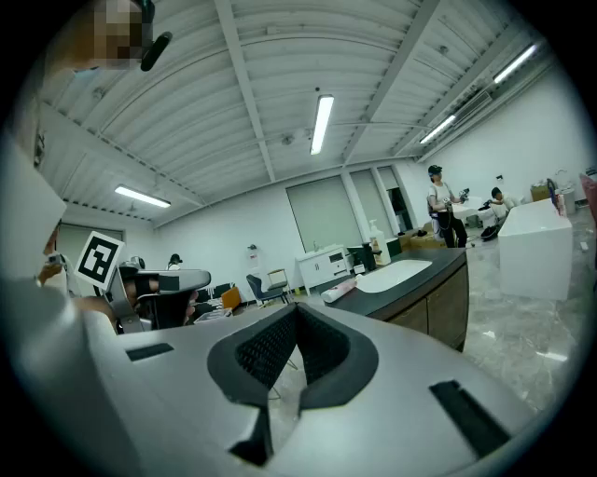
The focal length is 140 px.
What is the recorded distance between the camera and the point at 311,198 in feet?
11.719

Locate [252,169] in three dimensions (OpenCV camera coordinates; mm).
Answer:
(-998, -1466, 2797)

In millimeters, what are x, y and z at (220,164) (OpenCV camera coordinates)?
(-1469, -1368, 2295)

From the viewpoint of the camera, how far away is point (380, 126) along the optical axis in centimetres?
229.6

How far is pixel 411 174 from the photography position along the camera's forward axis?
359.0cm

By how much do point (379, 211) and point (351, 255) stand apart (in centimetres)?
156.1

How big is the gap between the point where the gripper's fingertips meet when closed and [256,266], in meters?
3.331

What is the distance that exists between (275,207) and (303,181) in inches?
39.78

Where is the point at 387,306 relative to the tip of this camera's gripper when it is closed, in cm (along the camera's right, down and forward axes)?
(31.5, 19.1, 30.6)

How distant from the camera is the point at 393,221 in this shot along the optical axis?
343.6 centimetres

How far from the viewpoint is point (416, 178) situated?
3581 millimetres

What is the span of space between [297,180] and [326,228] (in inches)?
58.10

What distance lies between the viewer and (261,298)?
6.747 ft

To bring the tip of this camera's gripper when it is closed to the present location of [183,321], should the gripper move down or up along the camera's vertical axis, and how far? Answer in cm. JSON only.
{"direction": "down", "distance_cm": 7.3}

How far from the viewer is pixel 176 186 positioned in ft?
7.272

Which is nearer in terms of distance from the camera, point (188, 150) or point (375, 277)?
point (375, 277)

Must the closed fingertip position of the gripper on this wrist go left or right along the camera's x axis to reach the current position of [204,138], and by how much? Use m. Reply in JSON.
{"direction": "left", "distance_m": 1.366}

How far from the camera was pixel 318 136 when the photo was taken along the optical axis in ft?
6.363

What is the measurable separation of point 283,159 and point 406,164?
3964 millimetres

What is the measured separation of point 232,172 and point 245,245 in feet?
5.515

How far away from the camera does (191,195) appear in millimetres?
2723

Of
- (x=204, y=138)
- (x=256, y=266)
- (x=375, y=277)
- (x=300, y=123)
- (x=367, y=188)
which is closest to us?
(x=375, y=277)

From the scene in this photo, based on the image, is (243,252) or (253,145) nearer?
(253,145)

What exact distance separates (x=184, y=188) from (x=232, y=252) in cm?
184.2

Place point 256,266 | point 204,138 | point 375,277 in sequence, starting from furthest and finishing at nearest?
1. point 256,266
2. point 204,138
3. point 375,277

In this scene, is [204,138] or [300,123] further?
[300,123]

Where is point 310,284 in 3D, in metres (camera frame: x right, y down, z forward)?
(0.235, 0.970, 2.768)
